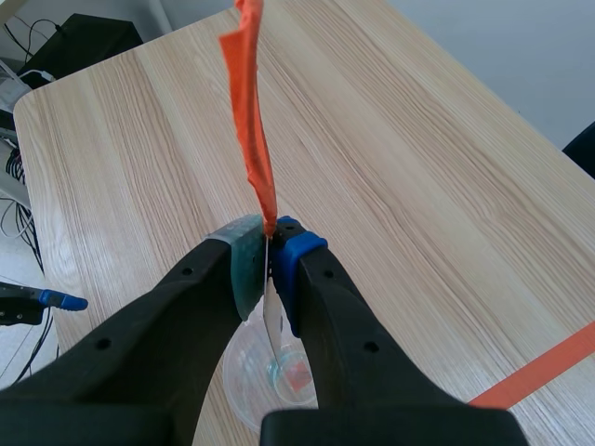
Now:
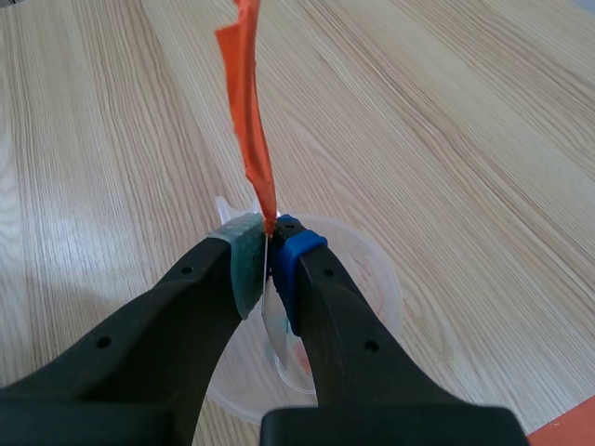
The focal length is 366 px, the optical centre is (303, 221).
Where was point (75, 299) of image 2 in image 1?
hidden
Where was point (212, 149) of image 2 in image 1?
[219, 222]
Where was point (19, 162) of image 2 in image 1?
[69, 233]
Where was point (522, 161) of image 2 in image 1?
[444, 230]
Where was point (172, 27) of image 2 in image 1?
[178, 109]
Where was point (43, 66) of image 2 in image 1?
[75, 145]
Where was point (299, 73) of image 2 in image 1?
[283, 155]
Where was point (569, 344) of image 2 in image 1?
[464, 365]
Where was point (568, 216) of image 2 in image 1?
[472, 273]
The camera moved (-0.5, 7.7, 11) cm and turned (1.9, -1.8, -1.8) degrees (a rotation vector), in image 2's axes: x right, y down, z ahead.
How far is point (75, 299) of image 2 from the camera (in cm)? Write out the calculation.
Match in image 1: hidden, so can't triangulate
Depth ≈ 26.7 cm
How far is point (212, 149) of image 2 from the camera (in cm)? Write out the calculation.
Match in image 1: (219, 222)
Lens distortion: small
Without the rotation = (219, 222) rotated by (-1.9, 1.8, 1.8) degrees = (231, 232)
Parallax in y = 232 - 149 = 83 px
Pixels from centre = 232 - 221 = 11 px
Depth = (focal length · move down - pixels from centre · move ahead) / parallax = (366 · 7.7 - 11 · 11) / 83 = (2818.2 - 121) / 83 = 2697.2 / 83 = 32.5 cm
